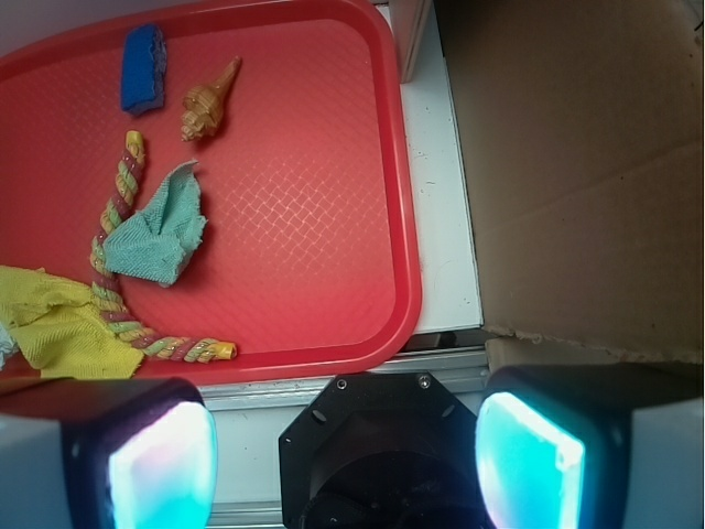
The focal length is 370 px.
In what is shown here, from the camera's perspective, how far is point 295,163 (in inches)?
11.30

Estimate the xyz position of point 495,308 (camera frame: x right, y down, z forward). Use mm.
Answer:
(116, 28, 260)

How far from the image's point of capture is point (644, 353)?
0.135 metres

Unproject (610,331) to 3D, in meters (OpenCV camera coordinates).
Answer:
(0.122, 0.027, 0.153)

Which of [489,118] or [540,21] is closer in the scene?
[540,21]

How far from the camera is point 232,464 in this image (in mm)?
276

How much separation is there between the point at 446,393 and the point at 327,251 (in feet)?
0.446

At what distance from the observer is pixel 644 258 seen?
13.0 cm

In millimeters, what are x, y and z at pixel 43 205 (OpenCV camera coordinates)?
(-246, -54, 289)

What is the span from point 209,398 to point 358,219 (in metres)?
0.181

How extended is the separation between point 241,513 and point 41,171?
0.327m

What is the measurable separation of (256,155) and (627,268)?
9.88 inches

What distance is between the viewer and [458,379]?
278 millimetres

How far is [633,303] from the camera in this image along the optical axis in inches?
5.47

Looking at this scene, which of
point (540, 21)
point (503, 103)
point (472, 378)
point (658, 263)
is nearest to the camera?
point (658, 263)

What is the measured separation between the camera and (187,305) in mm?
282

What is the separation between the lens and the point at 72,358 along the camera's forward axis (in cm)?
27.8

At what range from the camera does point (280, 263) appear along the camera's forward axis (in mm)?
283

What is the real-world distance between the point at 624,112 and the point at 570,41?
1.88 inches

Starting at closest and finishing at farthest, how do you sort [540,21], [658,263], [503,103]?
[658,263], [540,21], [503,103]

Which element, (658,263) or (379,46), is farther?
(379,46)

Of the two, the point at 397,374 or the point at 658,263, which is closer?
the point at 658,263

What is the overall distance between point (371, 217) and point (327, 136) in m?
0.074
